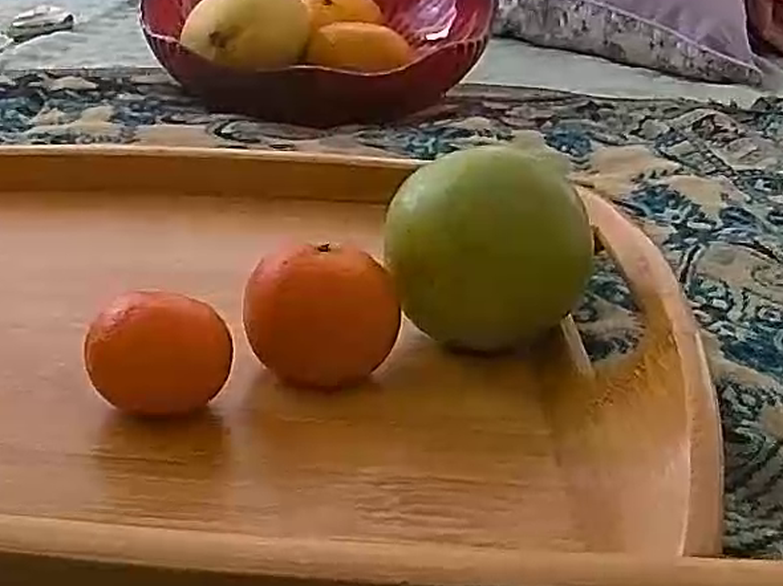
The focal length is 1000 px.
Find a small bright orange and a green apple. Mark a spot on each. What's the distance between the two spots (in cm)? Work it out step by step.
Small bright orange: pixel (157, 349), depth ≈ 23.0 cm
Green apple: pixel (489, 241), depth ≈ 25.4 cm
Difference in the image plane ≈ 8.8 cm
Depth difference = 25.4 − 23.0 = 2.4 cm
Straight-line distance = √(difference in the image plane² + depth difference²) = √(8.8² + 2.4²) = 9.1 cm
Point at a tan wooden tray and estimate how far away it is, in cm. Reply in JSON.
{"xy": [451, 511], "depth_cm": 21.8}
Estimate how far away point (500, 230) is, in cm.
25.3
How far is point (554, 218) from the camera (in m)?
0.254
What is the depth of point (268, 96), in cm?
52.5
